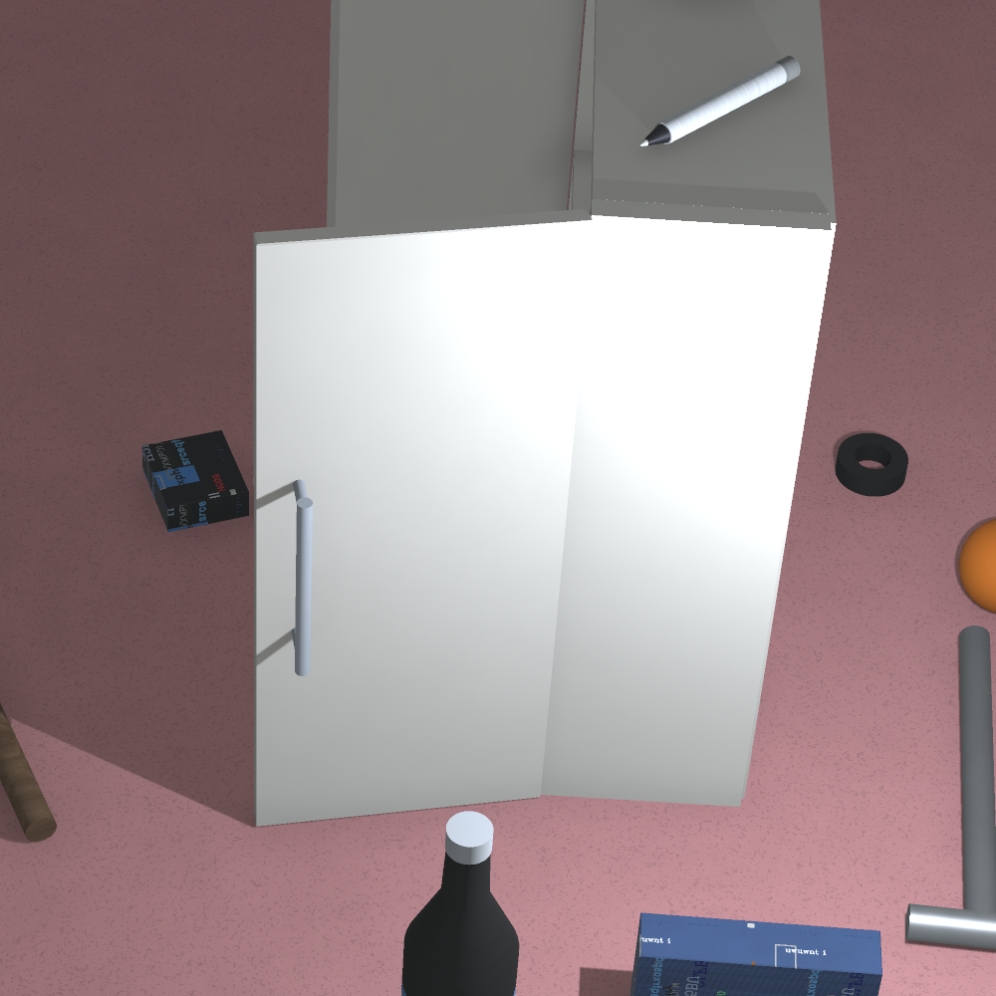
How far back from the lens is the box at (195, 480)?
258 cm.

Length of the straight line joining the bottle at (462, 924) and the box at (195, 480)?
Roughly 70 cm.

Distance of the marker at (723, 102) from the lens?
Depth: 208 cm.

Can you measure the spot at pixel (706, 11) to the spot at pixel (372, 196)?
That's roughly 37 cm.

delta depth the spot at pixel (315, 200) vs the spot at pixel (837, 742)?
48 cm behind.

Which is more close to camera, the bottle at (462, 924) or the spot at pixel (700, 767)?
the bottle at (462, 924)

